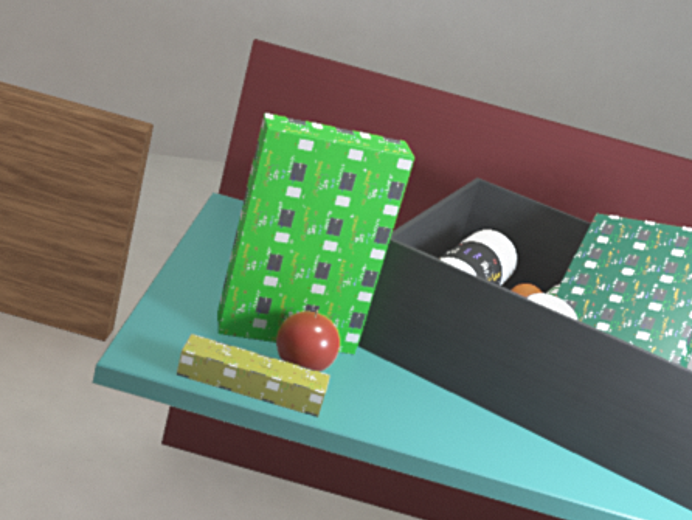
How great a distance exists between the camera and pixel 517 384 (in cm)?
128.1

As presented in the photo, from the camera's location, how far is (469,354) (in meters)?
1.300

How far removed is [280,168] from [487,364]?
14.92 inches

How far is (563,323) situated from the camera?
1229 mm

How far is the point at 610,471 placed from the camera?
49.53 inches

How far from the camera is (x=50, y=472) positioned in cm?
197.0

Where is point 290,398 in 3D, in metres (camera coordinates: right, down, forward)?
(-0.067, 0.167, 1.185)

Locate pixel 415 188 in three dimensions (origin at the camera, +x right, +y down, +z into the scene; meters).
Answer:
(0.132, -0.137, 1.848)

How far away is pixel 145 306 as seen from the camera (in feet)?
4.326

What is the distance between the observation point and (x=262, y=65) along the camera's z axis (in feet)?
5.841

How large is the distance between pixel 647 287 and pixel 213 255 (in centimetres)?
64.8

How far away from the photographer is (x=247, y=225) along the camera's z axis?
4.059ft

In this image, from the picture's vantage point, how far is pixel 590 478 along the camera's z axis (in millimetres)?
1231

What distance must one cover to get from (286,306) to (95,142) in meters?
1.104

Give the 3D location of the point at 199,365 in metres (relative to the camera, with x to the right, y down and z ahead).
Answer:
(-0.179, 0.128, 1.183)

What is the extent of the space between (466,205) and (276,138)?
0.525 m
